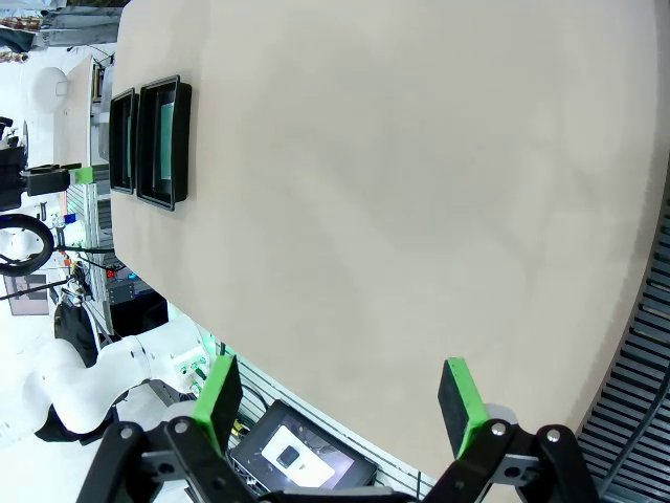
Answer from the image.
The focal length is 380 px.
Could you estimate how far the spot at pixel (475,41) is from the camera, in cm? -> 21.9
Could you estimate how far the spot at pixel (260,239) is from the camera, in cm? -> 41.5
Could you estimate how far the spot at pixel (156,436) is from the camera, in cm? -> 9.0
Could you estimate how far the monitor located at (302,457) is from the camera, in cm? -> 60.3
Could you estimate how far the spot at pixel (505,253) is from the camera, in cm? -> 24.3
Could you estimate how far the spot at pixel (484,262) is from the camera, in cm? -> 25.5
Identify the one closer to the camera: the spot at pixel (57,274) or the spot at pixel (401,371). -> spot at pixel (401,371)
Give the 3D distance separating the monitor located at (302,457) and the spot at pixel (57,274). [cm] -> 241.9
